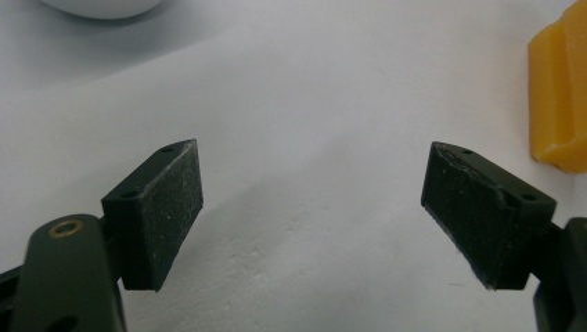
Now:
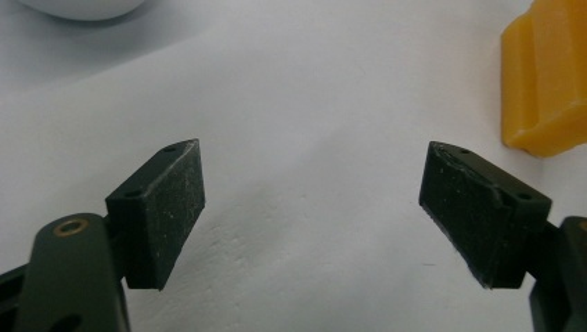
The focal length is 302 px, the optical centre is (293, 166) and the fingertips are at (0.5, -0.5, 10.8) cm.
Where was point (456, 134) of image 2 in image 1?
[482, 146]
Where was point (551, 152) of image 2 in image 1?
[584, 168]
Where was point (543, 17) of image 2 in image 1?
[576, 27]
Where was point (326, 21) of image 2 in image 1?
[348, 25]
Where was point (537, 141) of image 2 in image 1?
[571, 157]
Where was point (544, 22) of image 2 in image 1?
[578, 33]
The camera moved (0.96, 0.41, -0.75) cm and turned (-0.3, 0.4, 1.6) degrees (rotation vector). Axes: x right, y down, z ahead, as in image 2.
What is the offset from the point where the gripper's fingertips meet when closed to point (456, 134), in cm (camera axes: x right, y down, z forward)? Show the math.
In image 1: (482, 146)
Lens distortion: small
Corrected for the turn = (482, 146) rotated by (0.3, -0.4, -1.6) degrees = (479, 139)
Parallax in x = 479 − 456 = 23 px
Pixels from centre = 479 − 293 = 186 px
Depth = (focal length × move right − pixels from centre × move ahead) / parallax = (302 × 0.96 − 186 × (-0.75)) / 23 = (289.92 − (-139.5)) / 23 = 429.42 / 23 = 18.7 cm
Right of the camera = (x − centre x) × depth / focal length = (456 − 293) × 18.7 / 302 = 10.1 cm
Down from the camera = (y − centre y) × depth / focal length = (134 − 166) × 18.7 / 302 = -2.0 cm
From the fingertips = (right, down, depth) − fingertips = (10.1, -2.0, 18.7) − (0.5, -0.5, 10.8) = (9.6, -1.5, 7.9) cm
Would the fingertips close on that exact spot? no
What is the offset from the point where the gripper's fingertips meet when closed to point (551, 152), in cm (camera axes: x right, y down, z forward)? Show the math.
In image 1: (584, 168)
Lens distortion: small
Corrected for the turn = (584, 168) rotated by (0.3, -0.4, -1.6) degrees = (580, 158)
Parallax in x = 580 − 551 = 29 px
Pixels from centre = 580 − 293 = 287 px
Depth = (focal length × move right − pixels from centre × move ahead) / parallax = (302 × 0.96 − 287 × (-0.75)) / 29 = (289.92 − (-215.25)) / 29 = 505.17 / 29 = 17.4 cm
Right of the camera ≈ 15.1 cm
Down from the camera ≈ -0.8 cm
From the fingertips = (right, down, depth) − fingertips = (15.1, -0.8, 17.4) − (0.5, -0.5, 10.8) = (14.6, -0.3, 6.6) cm
Would the fingertips close on that exact spot? no
